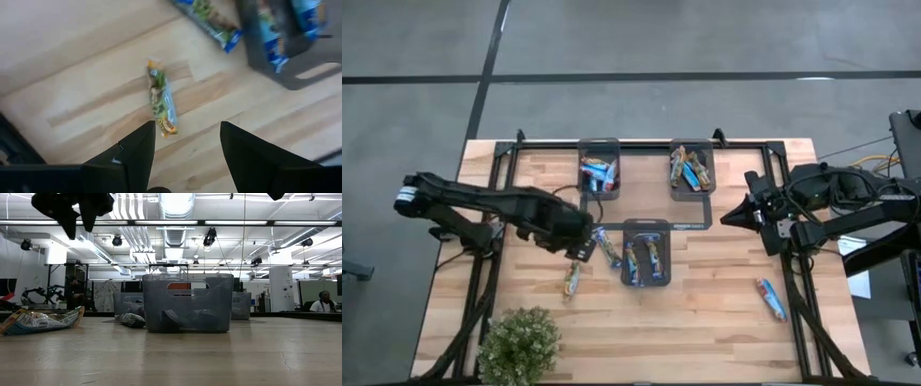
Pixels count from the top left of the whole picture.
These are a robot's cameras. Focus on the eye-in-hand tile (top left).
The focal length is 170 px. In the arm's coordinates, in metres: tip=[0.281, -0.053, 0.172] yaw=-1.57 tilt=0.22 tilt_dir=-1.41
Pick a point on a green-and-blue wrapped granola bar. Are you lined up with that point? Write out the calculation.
Green-and-blue wrapped granola bar: at (161, 104)
Where the gripper would land: (157, 80)
Offset right in the image ≈ 0.006 m
Offset up in the image ≈ -0.038 m
Image right, in the arm's axes = (cos(yaw), sin(yaw)) = (cos(-1.57), sin(-1.57)) = (0.001, -1.000)
Image up, in the arm's axes = (-sin(yaw), cos(yaw)) = (1.000, 0.001)
Move = offset right · image right + offset up · image up = 0.006 · (0.001, -1.000) + (-0.038) · (1.000, 0.001) = (-0.038, -0.006) m
Target = tip + move = (0.281, -0.053) + (-0.038, -0.006) = (0.243, -0.059) m
Distance to move = √((-0.038)² + (-0.006)²) = 0.038 m
Lined up (within 0.02 m)? 0.038 ≥ 0.02, so no
